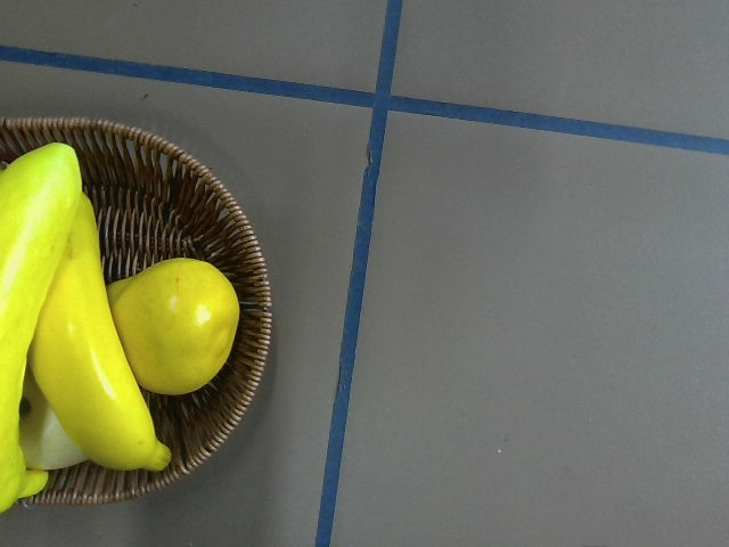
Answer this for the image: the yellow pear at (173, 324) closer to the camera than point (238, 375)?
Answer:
Yes
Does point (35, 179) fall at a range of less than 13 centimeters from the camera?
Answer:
No
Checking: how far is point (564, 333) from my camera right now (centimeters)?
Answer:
About 36.0 centimeters
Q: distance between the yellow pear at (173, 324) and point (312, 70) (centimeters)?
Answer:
About 19.4 centimeters
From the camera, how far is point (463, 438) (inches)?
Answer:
About 14.2 inches
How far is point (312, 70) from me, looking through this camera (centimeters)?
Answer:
About 35.7 centimeters
